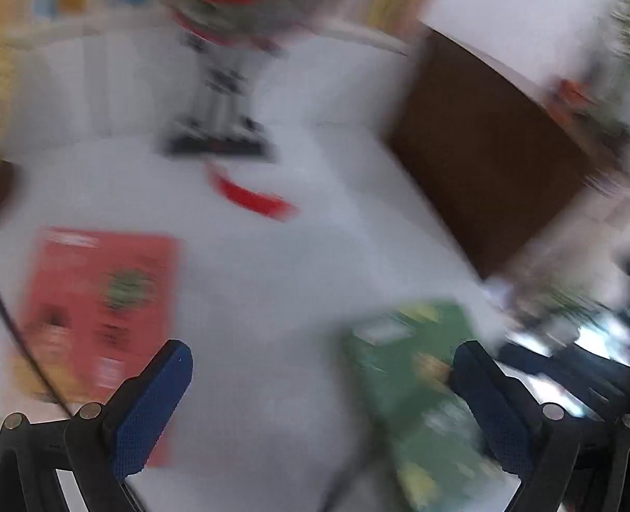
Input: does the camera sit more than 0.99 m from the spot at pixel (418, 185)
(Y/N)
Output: N
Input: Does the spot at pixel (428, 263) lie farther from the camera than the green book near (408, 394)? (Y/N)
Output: Y
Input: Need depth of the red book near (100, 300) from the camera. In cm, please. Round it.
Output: 25 cm
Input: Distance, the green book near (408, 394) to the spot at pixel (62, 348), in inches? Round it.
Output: 13 in
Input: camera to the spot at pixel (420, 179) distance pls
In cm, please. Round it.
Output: 54 cm
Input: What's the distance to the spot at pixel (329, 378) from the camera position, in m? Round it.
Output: 0.28 m
